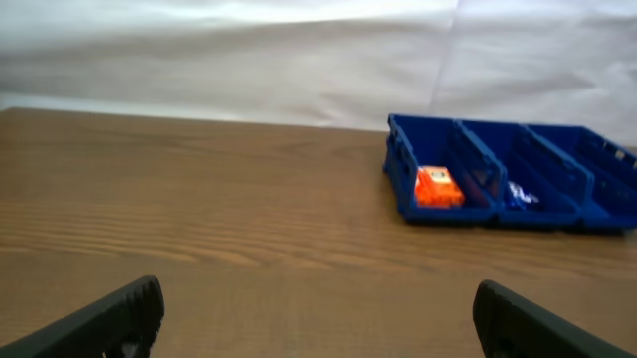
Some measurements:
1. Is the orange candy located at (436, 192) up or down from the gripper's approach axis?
Down
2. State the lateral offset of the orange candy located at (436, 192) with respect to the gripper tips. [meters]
Right: 0.13 meters
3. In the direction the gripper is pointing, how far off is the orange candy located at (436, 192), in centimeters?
27 centimeters
